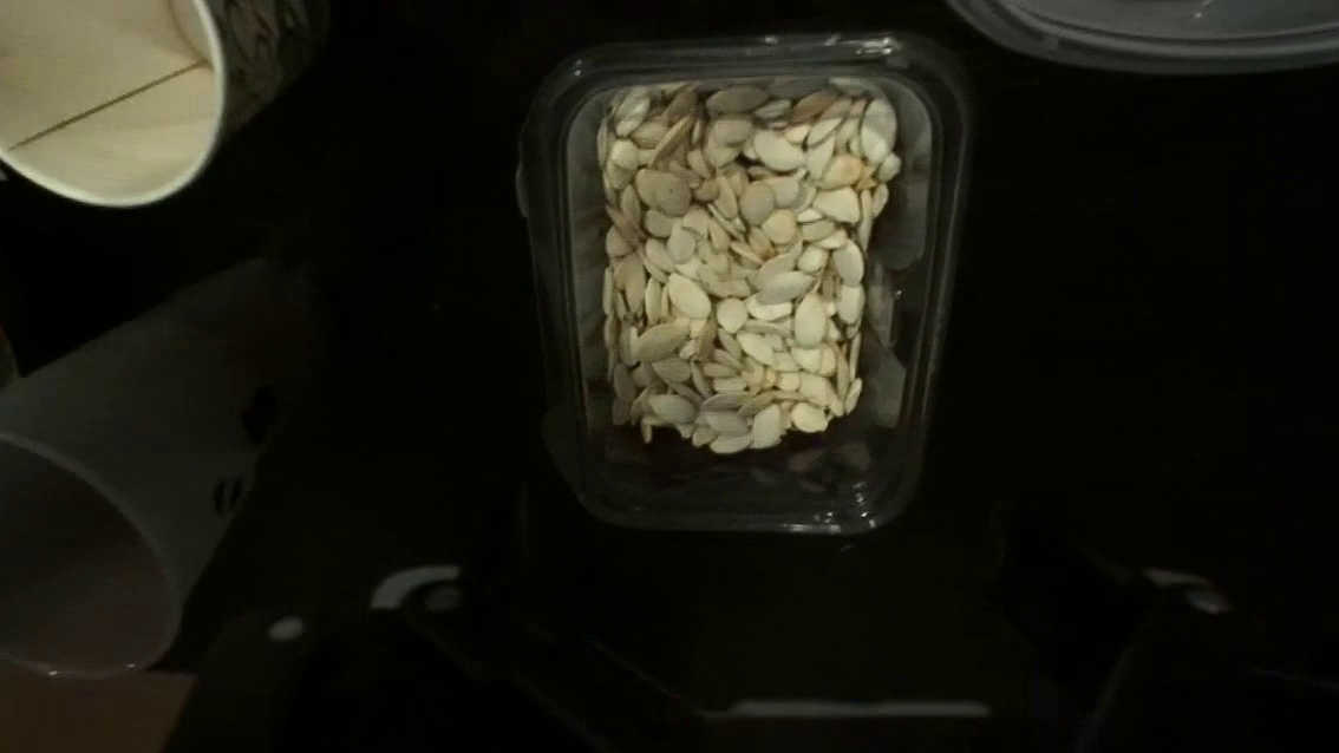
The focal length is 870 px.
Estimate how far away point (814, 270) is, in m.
0.34
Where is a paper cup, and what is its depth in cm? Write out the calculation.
Location: (47, 503)
Opposite edges: (61, 360), (183, 605)
Size in the image = √((183 − 61)² + (605 − 360)²) = 274 px
True size ≈ 8.9 cm
Distance = focal length × true size ÷ size in the image = 870 × 8.9 ÷ 274 = 28.3 cm
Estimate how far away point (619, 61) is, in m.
0.28
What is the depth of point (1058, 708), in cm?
48.1
